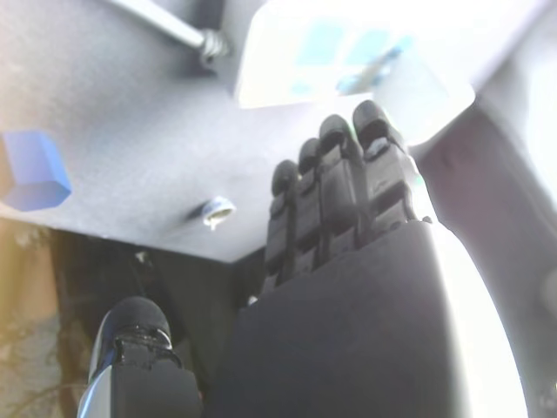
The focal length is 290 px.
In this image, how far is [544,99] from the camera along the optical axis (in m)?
0.474

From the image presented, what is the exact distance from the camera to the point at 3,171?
145 millimetres

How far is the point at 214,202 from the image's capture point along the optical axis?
36.9 cm

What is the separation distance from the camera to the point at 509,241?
2.074 feet

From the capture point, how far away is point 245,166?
33.7cm

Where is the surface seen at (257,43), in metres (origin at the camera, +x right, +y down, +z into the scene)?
(-0.021, -0.092, 0.148)

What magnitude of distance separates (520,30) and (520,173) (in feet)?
1.031

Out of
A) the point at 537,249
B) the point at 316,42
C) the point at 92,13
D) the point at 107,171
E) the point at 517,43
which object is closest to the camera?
the point at 92,13

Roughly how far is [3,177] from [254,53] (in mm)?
147

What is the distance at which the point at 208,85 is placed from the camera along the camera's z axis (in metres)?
0.200

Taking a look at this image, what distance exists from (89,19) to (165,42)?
0.037 metres

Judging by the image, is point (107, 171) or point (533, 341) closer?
point (107, 171)

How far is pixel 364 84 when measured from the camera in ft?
0.764

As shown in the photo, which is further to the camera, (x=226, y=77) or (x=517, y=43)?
(x=517, y=43)

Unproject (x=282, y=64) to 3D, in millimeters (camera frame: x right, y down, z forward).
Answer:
(-9, -94, 169)

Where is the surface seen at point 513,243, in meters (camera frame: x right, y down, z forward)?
(0.474, 0.046, 0.627)

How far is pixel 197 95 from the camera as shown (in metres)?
0.203

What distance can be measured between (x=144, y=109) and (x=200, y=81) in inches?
1.63

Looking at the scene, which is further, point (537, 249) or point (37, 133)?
point (537, 249)

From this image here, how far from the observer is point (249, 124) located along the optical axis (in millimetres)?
265

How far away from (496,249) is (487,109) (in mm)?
308

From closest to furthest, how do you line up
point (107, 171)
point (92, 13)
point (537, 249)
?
point (92, 13) < point (107, 171) < point (537, 249)
